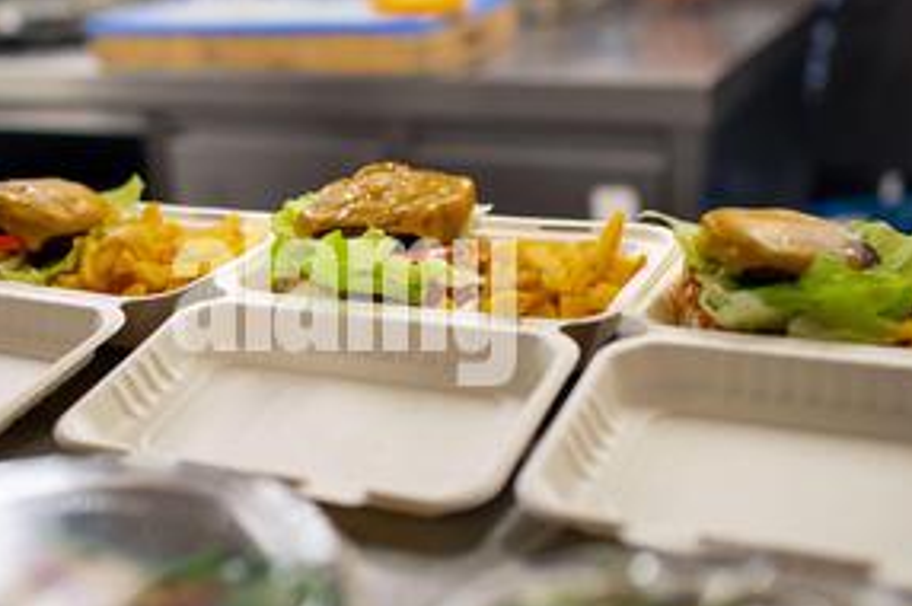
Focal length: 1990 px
What is the longest measurement of the white takeout container near (336, 403) (mm)?
=> 199
What's the distance from my viewpoint to the white takeout container near (336, 403) (mm)?
=> 856
